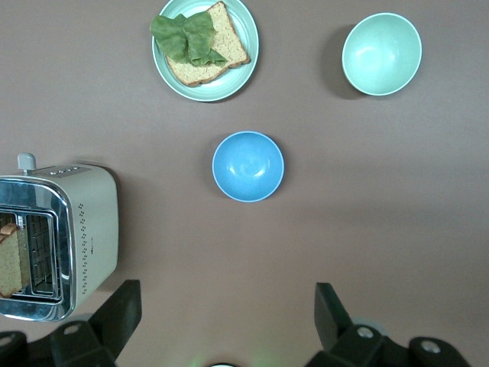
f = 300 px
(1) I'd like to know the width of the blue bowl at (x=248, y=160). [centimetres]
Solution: about 13.9cm
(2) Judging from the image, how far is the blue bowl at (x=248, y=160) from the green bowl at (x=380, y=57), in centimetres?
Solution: about 31.4cm
